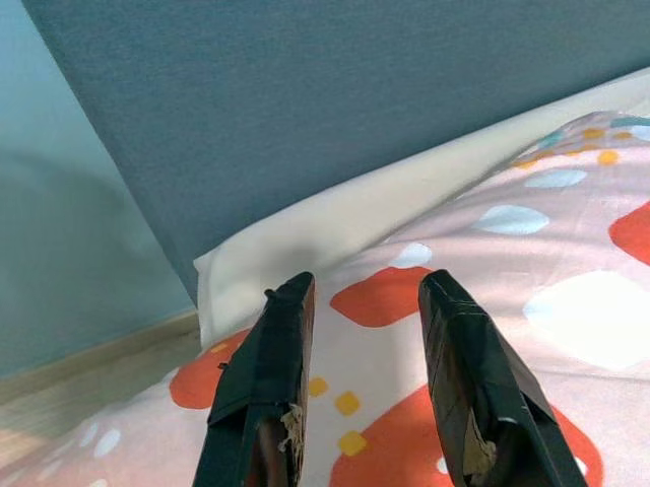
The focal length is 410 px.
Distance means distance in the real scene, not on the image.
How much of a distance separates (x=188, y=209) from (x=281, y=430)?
1.185ft

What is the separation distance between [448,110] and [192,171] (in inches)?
10.51

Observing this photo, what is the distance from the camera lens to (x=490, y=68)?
41.7cm

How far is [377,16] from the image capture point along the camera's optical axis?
0.322 metres

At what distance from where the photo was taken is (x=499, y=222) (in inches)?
9.43

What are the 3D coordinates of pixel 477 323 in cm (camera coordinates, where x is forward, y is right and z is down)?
(8.0, 3.0, 1.7)

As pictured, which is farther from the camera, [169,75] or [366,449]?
[169,75]

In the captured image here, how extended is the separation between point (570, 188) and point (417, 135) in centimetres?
20.8

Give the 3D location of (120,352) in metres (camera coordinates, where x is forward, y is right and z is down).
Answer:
(0.805, -0.401, 0.225)

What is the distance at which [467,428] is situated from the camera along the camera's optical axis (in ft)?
0.234

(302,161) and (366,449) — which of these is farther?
(302,161)

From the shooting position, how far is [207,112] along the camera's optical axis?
1.072 feet

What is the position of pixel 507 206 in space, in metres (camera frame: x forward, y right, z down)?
(0.254, 0.112, -0.019)

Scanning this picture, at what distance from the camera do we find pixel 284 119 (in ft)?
1.180

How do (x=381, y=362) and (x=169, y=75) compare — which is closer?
(x=381, y=362)

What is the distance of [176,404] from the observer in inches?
7.36

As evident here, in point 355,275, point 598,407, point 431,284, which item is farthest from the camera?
point 355,275

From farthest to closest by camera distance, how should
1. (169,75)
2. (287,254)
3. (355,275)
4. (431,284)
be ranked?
(287,254) → (169,75) → (355,275) → (431,284)

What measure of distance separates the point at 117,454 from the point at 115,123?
0.232 metres

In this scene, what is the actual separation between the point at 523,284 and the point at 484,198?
0.315ft

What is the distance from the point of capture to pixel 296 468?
7.3 cm

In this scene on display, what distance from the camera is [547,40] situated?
0.422 meters

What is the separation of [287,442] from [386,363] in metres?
0.103
